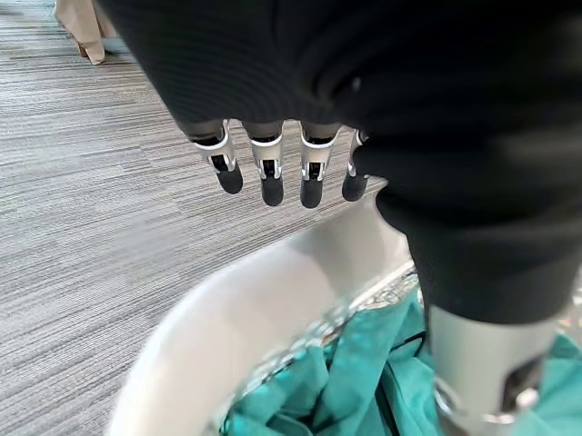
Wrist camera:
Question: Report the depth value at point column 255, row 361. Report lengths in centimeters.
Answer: 13.2

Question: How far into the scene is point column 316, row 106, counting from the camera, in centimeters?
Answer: 7.8

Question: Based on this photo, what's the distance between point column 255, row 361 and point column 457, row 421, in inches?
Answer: 3.2

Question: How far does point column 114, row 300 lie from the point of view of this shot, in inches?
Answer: 21.7

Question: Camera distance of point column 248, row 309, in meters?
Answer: 0.127

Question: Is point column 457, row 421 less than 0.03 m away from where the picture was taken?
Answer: nope

